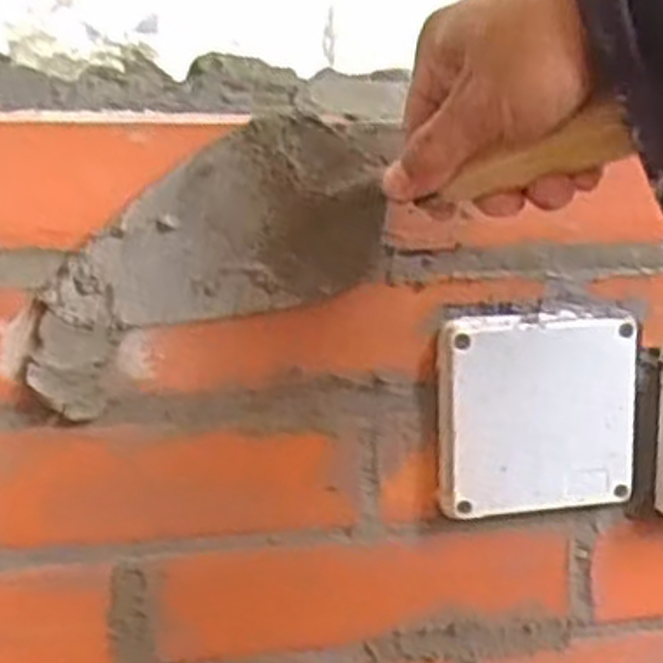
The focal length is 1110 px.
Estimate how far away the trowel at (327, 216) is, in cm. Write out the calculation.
Opposite edges: (125, 329), (602, 104)
Actual span ≈ 23.0 cm
Span in pixels = √((602 − 125)² + (329 − 104)²) = 527 px
Distance = focal length × actual span ÷ span in pixels = 1110 × 23.0 ÷ 527 = 48.4 cm
